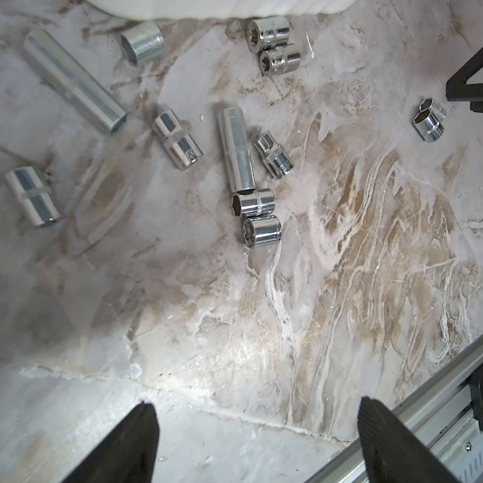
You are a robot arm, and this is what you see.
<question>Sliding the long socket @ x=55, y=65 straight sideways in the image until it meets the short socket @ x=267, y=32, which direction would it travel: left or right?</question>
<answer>right</answer>
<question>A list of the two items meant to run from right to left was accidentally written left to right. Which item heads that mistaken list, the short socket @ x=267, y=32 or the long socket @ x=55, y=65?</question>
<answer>the long socket</answer>
